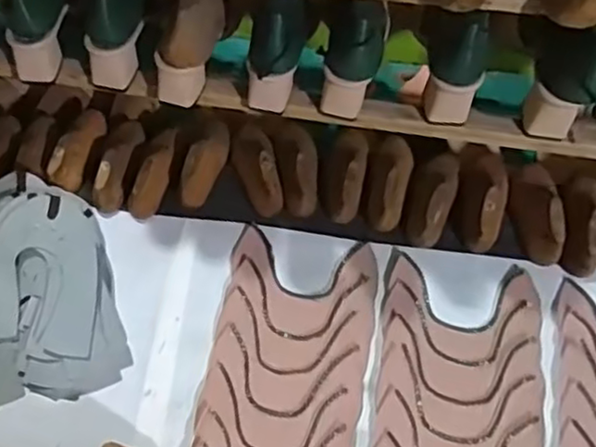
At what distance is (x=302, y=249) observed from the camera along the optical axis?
0.80 metres

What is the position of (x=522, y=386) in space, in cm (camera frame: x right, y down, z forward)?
(23.1, 17.0, 73.4)

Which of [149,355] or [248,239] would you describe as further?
[248,239]

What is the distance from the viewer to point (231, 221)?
815 mm

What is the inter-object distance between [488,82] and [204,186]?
50.3cm

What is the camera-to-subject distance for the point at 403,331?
75.5cm

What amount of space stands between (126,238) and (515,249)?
1.536 ft

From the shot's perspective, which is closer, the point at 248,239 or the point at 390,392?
the point at 390,392

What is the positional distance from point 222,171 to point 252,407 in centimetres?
30.1

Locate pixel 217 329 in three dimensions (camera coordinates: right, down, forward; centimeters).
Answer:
(-9.3, 11.9, 74.3)

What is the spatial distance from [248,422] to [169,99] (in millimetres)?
366

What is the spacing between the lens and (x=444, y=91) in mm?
740

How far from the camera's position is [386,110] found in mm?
774

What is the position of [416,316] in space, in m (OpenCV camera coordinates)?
(0.130, 0.103, 0.766)

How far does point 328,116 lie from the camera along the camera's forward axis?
774 mm

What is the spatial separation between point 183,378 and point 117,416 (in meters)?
0.08

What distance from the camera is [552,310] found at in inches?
30.85

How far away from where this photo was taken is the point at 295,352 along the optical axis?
740mm

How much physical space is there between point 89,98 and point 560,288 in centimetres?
70.0

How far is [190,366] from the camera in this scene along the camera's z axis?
0.72 m
